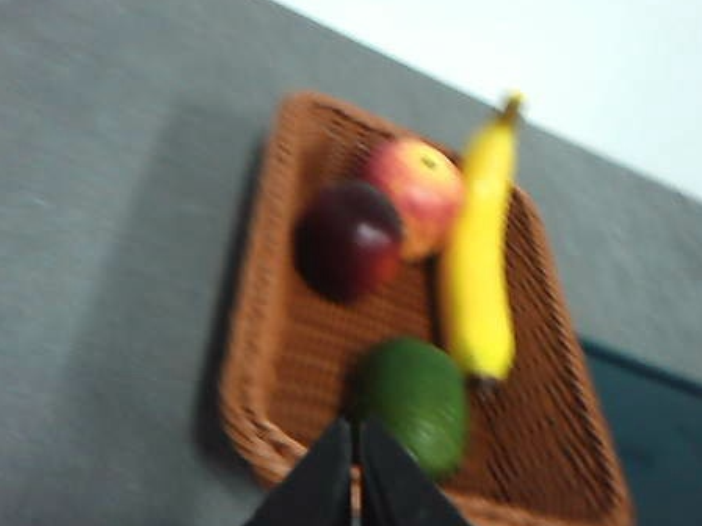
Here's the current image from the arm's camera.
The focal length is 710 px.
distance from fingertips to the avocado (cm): 20
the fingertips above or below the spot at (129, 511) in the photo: above
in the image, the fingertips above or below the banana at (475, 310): below
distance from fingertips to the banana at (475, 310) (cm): 29
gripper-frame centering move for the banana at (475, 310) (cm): right by 7, down by 9
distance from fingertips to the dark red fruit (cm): 26
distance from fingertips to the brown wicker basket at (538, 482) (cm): 26
